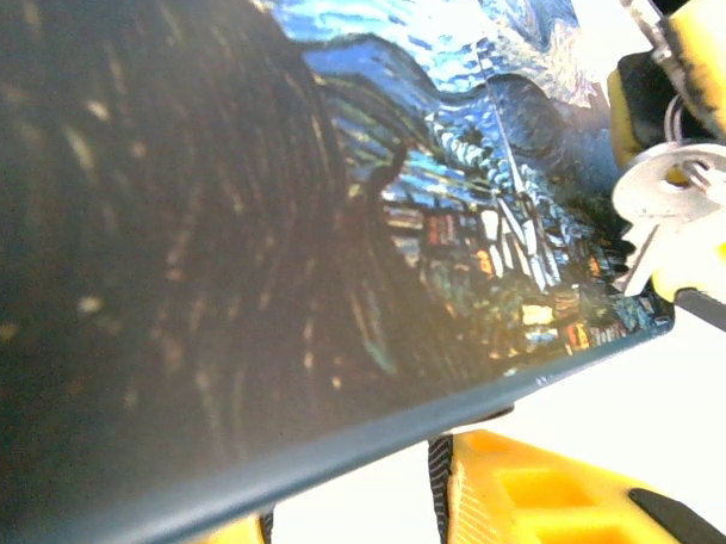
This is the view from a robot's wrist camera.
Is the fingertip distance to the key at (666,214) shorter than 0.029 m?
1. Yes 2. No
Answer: 2.
